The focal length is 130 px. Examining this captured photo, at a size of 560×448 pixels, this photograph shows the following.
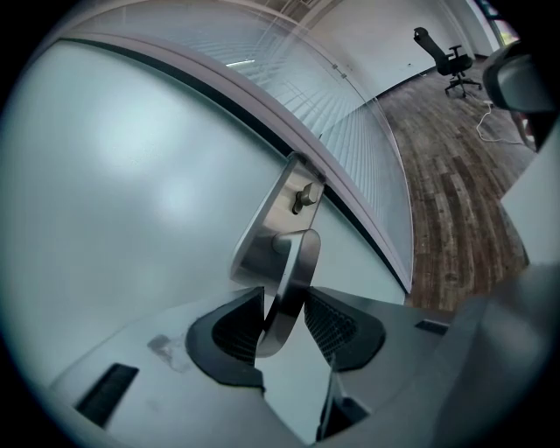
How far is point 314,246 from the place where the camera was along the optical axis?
0.329 feet

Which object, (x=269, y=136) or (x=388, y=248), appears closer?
(x=269, y=136)

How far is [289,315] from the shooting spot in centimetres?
8.9

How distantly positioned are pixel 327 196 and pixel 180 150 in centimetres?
22.0

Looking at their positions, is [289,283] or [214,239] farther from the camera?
[214,239]

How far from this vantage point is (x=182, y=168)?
0.378 ft

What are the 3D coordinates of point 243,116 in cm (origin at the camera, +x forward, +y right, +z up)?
(14.9, -5.1, 14.6)

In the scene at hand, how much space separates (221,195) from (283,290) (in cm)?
11.4

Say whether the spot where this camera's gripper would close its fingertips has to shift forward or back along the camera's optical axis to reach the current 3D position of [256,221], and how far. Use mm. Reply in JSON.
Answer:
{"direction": "forward", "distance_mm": 38}

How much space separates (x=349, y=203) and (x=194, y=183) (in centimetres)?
23.2

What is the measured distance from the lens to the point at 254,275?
13.4 cm

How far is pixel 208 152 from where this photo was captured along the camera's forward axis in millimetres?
131

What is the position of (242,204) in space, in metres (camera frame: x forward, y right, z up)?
(0.147, -0.044, 0.022)

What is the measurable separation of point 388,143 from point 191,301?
1325 millimetres

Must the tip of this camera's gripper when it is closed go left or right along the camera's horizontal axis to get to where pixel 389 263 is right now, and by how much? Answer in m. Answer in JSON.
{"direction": "right", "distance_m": 0.316}

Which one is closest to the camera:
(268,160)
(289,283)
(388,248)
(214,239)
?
(289,283)

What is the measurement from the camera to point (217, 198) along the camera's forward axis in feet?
0.44

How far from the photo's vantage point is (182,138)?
115 millimetres

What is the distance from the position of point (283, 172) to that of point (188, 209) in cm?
12.7

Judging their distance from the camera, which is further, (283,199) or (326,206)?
(326,206)

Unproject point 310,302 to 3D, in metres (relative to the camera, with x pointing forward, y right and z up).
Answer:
(0.087, 0.021, -0.057)

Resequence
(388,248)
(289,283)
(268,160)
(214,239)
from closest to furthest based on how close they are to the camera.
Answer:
(289,283)
(214,239)
(268,160)
(388,248)

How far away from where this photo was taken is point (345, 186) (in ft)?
0.70

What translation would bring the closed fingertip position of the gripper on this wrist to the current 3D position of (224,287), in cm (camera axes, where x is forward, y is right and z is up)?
(1.5, -6.7, -1.4)

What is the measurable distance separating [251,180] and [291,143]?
78mm

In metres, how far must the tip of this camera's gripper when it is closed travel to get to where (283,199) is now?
0.10

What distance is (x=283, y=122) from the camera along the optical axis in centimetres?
16.0
